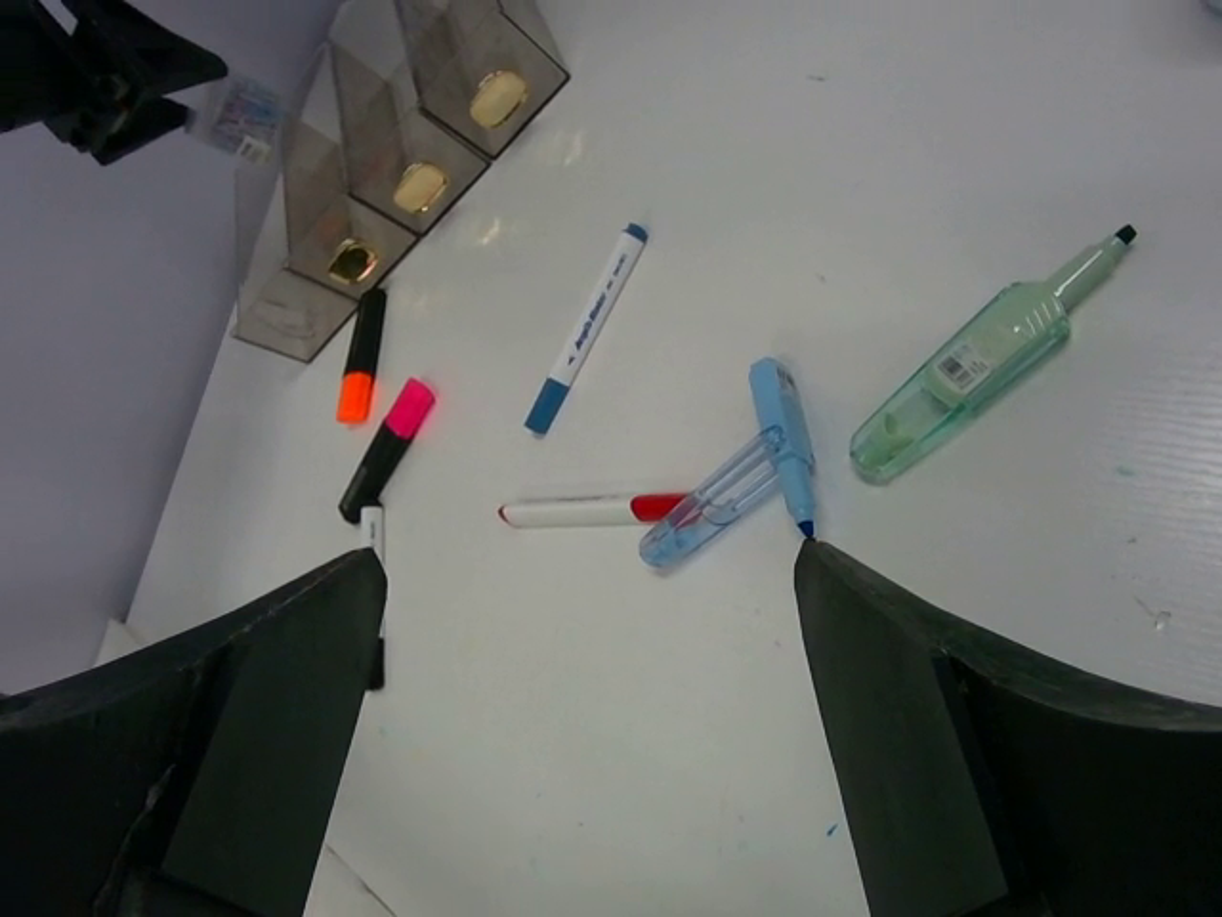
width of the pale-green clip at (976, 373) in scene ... 2.7cm
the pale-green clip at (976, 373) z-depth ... 25.6cm
